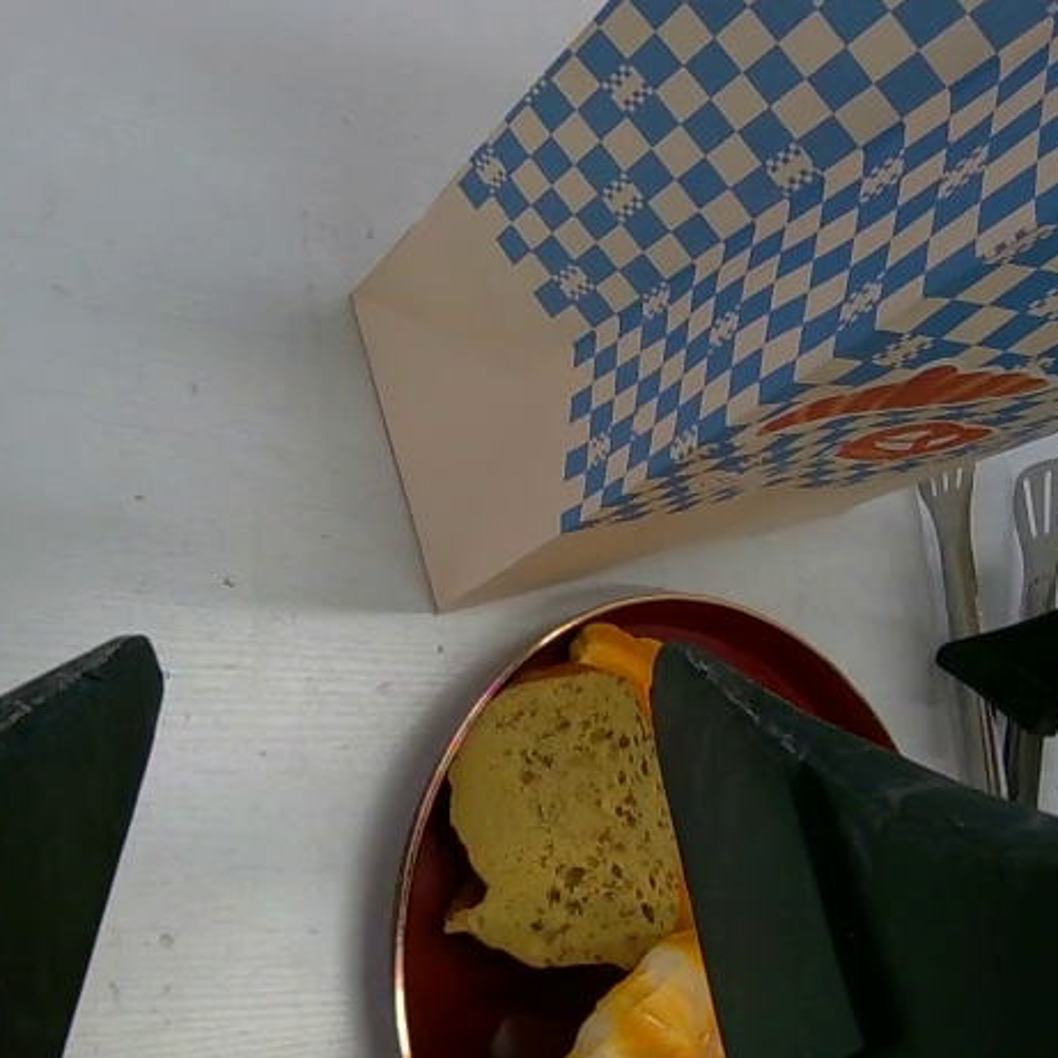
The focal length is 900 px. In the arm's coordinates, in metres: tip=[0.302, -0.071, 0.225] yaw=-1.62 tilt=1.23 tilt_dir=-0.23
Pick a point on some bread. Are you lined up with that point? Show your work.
Bread: pixel (558, 813)
Going straight down, the gripper lands at: (159, 756)
Error right in the image ≈ 0.143 m
Error up in the image ≈ -0.018 m
Image right, in the arm's axes = (cos(yaw), sin(yaw)) = (cos(-1.62), sin(-1.62)) = (-0.049, -0.999)
Image up, in the arm's axes = (-sin(yaw), cos(yaw)) = (0.999, -0.049)
Move = error right × image right + error up × image up = 0.143 × (-0.049, -0.999) + (-0.018) × (0.999, -0.049) = (-0.025, -0.142) m
New position = tip + move = (0.302, -0.071) + (-0.025, -0.142) = (0.277, -0.213) m
Distance to move = √((-0.025)² + (-0.142)²) = 0.144 m
Lined up (within 0.02 m)? 0.144 ≥ 0.02, so no
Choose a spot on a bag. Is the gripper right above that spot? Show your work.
Bag: pixel (783, 258)
Going straight down, the gripper lands at: (159, 756)
Error right in the image ≈ 0.104 m
Error up in the image ≈ 0.112 m
Image right, in the arm's axes = (cos(yaw), sin(yaw)) = (cos(-1.62), sin(-1.62)) = (-0.049, -0.999)
Image up, in the arm's axes = (-sin(yaw), cos(yaw)) = (0.999, -0.049)
Move = error right × image right + error up × image up = 0.104 × (-0.049, -0.999) + 0.112 × (0.999, -0.049) = (0.107, -0.109) m
New position = tip + move = (0.302, -0.071) + (0.107, -0.109) = (0.409, -0.180) m
Distance to move = √(0.107² + (-0.109)²) = 0.153 m
Lined up (within 0.02 m)? 0.153 ≥ 0.02, so no
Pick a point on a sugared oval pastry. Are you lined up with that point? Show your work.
Sugared oval pastry: pixel (646, 1045)
Going straight down, the gripper lands at: (159, 756)
Error right in the image ≈ 0.139 m
Error up in the image ≈ -0.089 m
Image right, in the arm's axes = (cos(yaw), sin(yaw)) = (cos(-1.62), sin(-1.62)) = (-0.049, -0.999)
Image up, in the arm's axes = (-sin(yaw), cos(yaw)) = (0.999, -0.049)
Move = error right × image right + error up × image up = 0.139 × (-0.049, -0.999) + (-0.089) × (0.999, -0.049) = (-0.096, -0.135) m
New position = tip + move = (0.302, -0.071) + (-0.096, -0.135) = (0.206, -0.206) m
Distance to move = √((-0.096)² + (-0.135)²) = 0.166 m
Lined up (within 0.02 m)? 0.166 ≥ 0.02, so no
